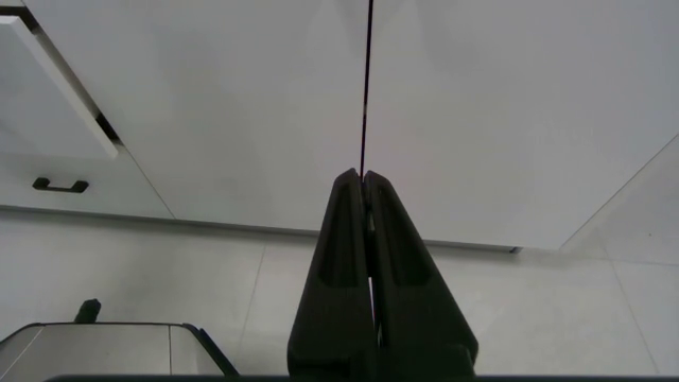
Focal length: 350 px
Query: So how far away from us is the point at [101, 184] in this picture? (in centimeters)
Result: 63.1 cm.
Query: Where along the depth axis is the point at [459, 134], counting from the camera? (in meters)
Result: 0.430 m.
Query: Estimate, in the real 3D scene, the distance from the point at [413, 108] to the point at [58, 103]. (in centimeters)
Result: 47.6 cm.
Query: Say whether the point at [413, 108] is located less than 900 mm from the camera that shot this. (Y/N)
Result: Y.
